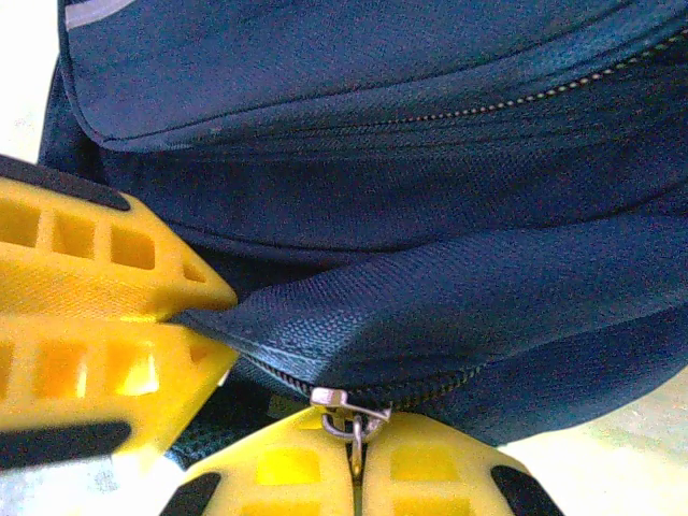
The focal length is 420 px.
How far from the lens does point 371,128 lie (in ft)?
0.311

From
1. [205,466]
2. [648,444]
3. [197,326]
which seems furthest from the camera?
[648,444]

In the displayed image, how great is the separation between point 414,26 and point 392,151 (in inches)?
1.03

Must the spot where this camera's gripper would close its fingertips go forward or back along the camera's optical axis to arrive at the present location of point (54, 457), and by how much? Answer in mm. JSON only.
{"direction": "back", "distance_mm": 29}

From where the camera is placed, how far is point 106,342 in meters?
0.077

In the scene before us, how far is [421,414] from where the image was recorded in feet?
0.288

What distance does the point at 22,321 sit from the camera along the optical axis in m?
0.071

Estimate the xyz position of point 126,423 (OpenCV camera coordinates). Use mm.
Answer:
(-39, 29, 74)

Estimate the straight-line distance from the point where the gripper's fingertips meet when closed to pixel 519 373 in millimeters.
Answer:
41

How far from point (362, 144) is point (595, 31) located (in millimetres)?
50

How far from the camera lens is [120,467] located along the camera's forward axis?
78 mm

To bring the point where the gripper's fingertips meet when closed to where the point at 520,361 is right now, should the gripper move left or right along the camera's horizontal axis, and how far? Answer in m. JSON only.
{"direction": "right", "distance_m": 0.039}

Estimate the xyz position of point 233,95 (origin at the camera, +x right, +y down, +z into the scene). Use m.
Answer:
(-0.030, -0.043, 0.111)

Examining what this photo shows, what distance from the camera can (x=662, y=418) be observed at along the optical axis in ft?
0.370

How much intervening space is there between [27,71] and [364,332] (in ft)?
1.232

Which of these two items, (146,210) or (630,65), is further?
(146,210)

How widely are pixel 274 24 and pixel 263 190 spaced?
0.146 feet

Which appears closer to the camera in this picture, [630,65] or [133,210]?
[630,65]

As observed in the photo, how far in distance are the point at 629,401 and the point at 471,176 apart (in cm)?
7.1

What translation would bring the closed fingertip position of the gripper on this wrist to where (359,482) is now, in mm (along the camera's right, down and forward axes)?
(0, 0, -25)

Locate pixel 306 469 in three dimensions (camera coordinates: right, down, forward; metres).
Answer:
(-0.007, 0.035, 0.070)

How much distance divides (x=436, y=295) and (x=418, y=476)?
0.100ft

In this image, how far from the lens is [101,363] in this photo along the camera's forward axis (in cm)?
7.5

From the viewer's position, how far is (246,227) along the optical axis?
12.4cm

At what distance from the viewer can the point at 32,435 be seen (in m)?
0.063

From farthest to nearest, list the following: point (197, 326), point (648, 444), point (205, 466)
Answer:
1. point (648, 444)
2. point (197, 326)
3. point (205, 466)

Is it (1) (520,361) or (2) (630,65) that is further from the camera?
(1) (520,361)
